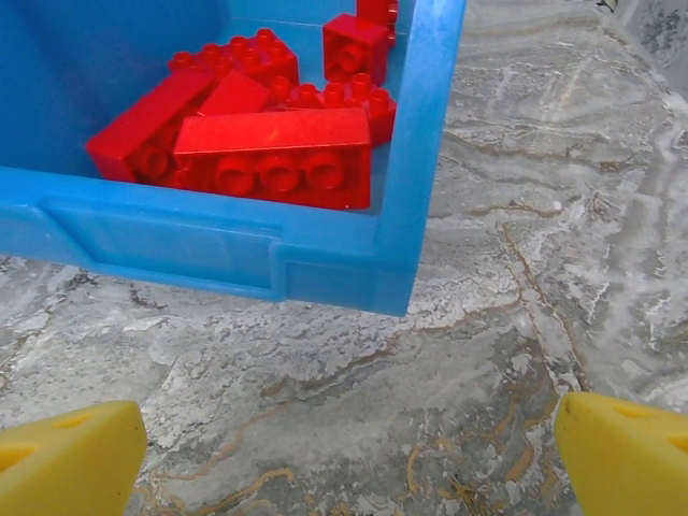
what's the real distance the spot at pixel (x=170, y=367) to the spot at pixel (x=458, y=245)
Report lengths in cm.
~12.6 cm
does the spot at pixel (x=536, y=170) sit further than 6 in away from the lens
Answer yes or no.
yes
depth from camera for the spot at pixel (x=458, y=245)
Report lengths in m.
Roughly 0.184 m from the viewpoint.
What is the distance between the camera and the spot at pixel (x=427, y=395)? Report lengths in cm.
Depth: 14.6 cm.
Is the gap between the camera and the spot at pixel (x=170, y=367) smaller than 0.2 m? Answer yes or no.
yes
